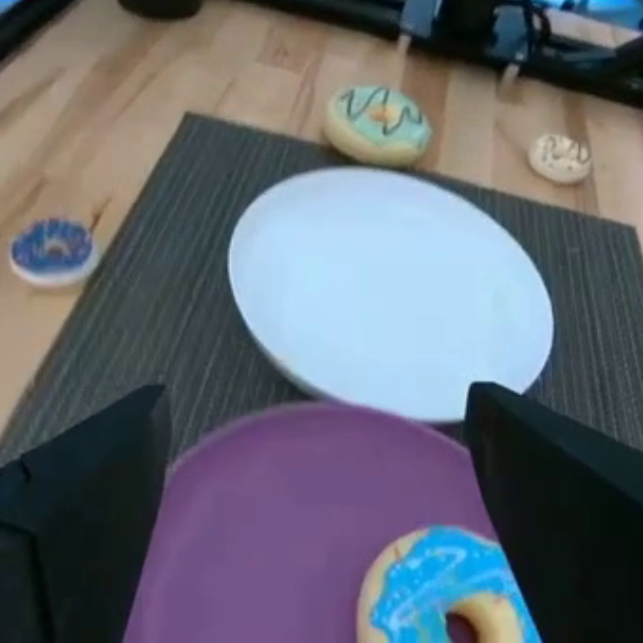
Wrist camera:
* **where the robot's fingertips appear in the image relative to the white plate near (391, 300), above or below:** below
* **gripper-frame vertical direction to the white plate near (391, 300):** down
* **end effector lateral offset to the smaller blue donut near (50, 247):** left 5 inches
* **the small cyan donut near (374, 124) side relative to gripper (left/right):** right
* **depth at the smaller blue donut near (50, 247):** 14 inches
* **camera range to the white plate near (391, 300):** 15 inches
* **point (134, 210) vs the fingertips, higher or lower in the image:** higher
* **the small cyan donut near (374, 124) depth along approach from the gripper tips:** 15 inches
